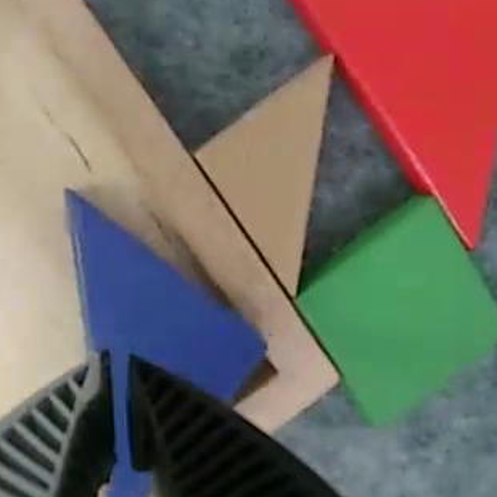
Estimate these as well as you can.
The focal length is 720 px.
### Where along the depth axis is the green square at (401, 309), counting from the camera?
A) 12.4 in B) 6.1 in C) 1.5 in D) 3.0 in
B)

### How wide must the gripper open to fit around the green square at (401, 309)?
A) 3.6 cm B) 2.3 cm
A)

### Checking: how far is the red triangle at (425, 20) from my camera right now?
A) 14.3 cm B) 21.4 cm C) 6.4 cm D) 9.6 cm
A)

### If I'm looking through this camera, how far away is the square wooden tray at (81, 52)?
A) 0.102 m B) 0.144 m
B)

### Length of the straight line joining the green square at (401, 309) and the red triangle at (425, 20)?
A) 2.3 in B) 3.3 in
A)

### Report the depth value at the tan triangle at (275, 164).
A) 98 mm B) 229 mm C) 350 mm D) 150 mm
D)

